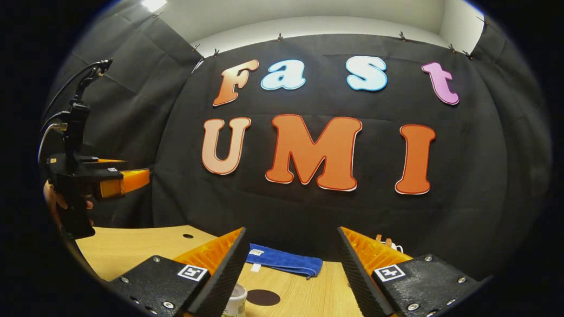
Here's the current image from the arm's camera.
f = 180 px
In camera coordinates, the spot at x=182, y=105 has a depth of 90.8cm.
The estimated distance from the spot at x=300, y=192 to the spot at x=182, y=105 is 91.4cm.
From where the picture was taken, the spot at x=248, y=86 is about 80.1cm away.
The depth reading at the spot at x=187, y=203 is 76.1cm.
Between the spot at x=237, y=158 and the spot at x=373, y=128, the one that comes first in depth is the spot at x=373, y=128.
